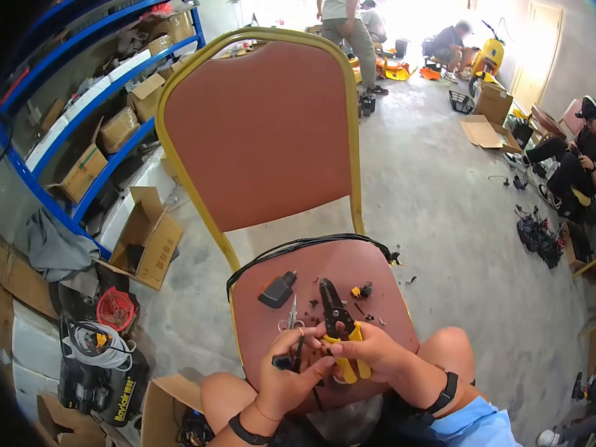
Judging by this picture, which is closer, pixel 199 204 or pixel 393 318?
pixel 393 318

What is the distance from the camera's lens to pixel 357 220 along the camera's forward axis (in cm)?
61.9

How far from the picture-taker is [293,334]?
260 millimetres

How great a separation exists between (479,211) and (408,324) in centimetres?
102.1

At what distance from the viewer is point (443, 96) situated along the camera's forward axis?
6.175 ft

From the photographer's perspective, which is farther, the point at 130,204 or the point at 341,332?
the point at 130,204

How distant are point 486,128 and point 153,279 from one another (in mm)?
2667

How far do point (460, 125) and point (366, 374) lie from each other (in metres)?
2.074

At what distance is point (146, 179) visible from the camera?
4.047 ft

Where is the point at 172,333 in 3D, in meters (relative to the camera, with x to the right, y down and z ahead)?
(-0.618, 0.519, 0.890)

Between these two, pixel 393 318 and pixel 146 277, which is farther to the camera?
pixel 146 277

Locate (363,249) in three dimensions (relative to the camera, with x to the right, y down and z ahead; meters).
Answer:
(0.161, 0.065, 0.545)

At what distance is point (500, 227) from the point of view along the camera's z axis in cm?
91.3

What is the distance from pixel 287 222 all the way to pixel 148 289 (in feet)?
2.886

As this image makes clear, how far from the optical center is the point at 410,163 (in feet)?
4.075

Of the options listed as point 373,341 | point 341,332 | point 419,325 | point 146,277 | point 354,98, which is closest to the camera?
point 373,341

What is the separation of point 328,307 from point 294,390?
125 mm

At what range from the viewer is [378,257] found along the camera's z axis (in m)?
0.524

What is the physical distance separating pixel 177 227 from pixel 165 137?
0.931 meters

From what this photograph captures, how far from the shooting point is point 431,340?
35.1cm

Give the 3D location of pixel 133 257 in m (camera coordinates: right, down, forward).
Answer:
(-1.061, 0.208, 1.182)

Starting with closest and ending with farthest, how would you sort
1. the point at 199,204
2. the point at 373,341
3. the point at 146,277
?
the point at 373,341 < the point at 199,204 < the point at 146,277

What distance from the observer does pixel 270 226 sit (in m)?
1.175
